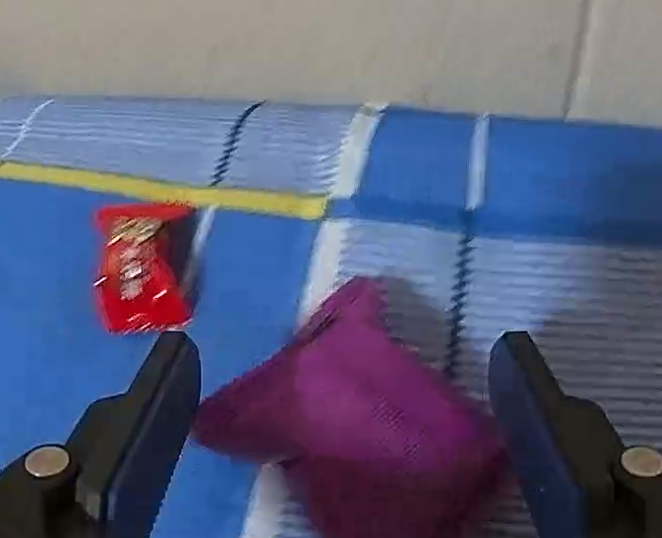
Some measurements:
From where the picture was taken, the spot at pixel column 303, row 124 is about 0.195 metres away.
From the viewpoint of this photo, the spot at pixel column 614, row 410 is 0.134 metres away.
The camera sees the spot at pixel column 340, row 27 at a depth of 0.204 metres.
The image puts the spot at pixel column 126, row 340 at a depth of 0.166 metres.
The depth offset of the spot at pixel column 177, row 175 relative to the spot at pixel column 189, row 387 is 0.082 metres.
